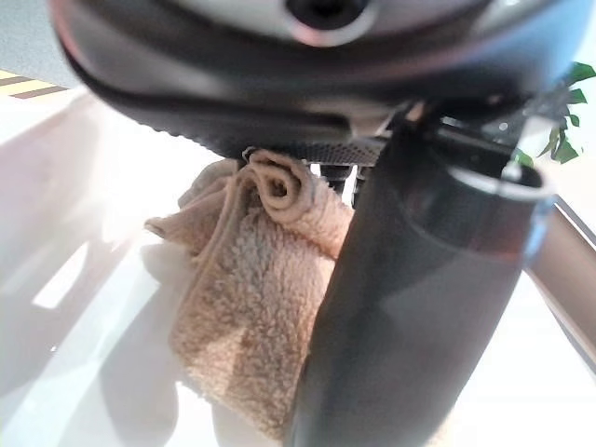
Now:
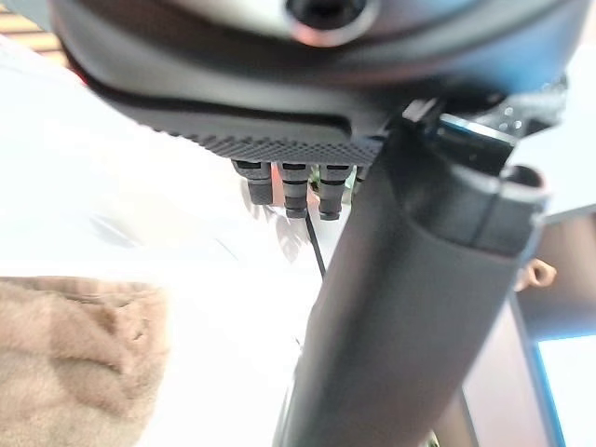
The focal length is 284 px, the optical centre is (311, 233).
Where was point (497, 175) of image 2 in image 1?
on the gripper
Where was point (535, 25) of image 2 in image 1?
on the gripper
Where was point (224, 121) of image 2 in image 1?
on the gripper
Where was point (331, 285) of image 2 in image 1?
on the gripper
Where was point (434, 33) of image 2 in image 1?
moved
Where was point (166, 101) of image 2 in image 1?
on the gripper
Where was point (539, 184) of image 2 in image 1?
on the gripper
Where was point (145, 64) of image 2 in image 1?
on the gripper
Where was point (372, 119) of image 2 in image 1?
on the gripper
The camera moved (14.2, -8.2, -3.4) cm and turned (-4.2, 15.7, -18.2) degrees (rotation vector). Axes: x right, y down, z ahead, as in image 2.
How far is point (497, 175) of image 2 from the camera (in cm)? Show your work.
Same point in image 1: it moves with the camera, so can't triangulate
Estimated depth ≈ 4.8 cm
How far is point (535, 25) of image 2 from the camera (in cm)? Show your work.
Same point in image 1: it moves with the camera, so can't triangulate
Estimated depth ≈ 4.0 cm
